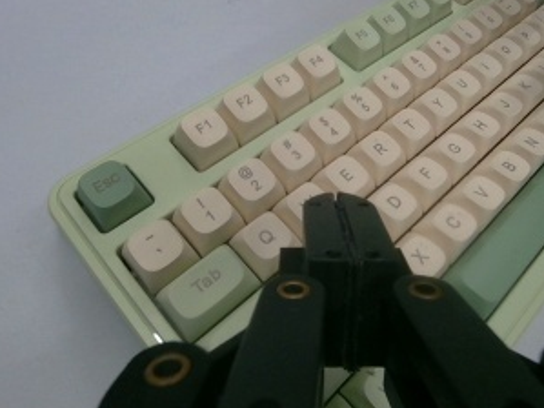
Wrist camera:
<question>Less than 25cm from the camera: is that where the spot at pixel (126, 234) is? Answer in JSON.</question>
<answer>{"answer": true}</answer>
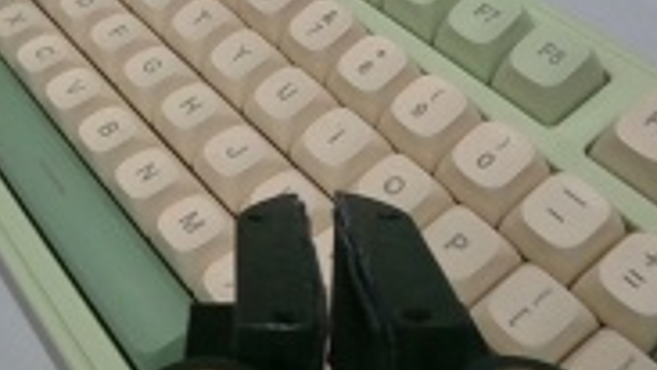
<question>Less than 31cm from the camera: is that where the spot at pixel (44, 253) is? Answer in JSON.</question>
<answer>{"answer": true}</answer>
